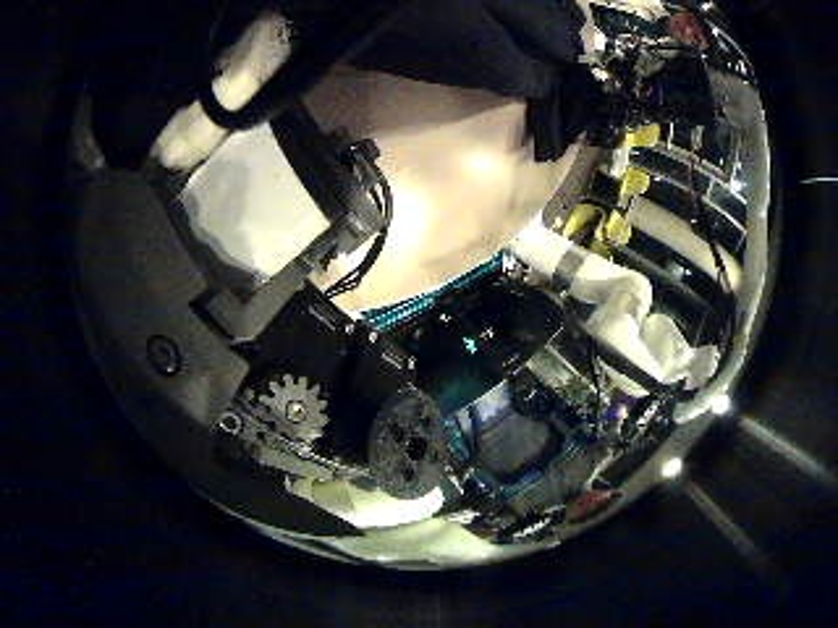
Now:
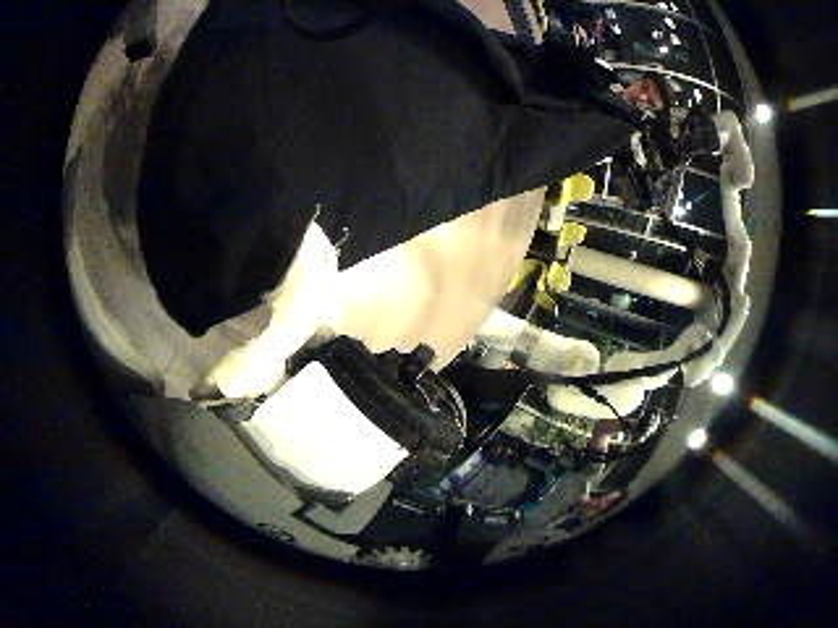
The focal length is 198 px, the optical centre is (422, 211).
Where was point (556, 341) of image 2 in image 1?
[603, 266]
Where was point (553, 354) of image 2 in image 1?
[599, 282]
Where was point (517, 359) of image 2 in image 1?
[559, 285]
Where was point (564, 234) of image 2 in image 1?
[626, 181]
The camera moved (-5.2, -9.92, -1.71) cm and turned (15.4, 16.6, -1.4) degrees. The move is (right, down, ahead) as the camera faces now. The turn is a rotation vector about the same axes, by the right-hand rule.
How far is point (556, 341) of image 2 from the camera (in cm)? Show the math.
Match in image 1: (603, 266)
Lens distortion: too large to triangulate
Estimated depth ~ 33.1 cm
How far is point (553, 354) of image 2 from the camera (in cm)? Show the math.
Match in image 1: (599, 282)
Lens distortion: too large to triangulate
Estimated depth ~ 31.1 cm
